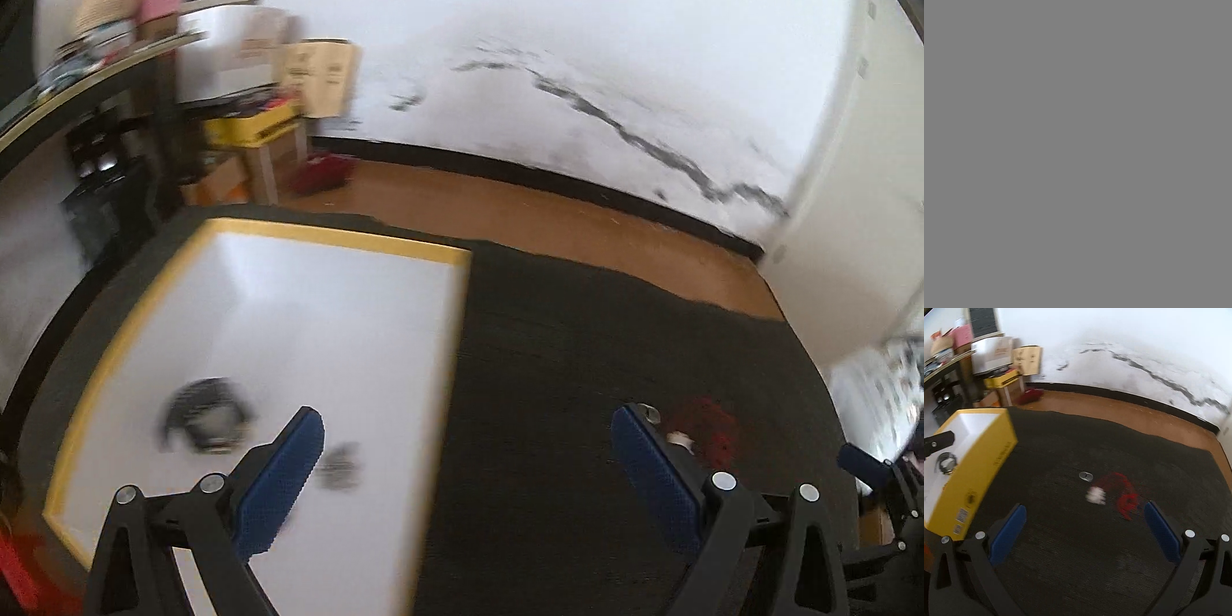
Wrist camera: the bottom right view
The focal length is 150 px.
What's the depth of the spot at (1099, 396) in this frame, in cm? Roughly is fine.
About 147 centimeters
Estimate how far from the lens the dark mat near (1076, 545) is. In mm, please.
About 221 millimeters
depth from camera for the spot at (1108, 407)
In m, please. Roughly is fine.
About 1.34 meters
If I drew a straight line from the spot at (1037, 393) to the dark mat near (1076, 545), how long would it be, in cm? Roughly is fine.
About 153 centimeters
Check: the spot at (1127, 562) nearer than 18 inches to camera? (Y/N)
Y
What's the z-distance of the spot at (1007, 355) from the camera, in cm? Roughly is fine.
About 110 centimeters
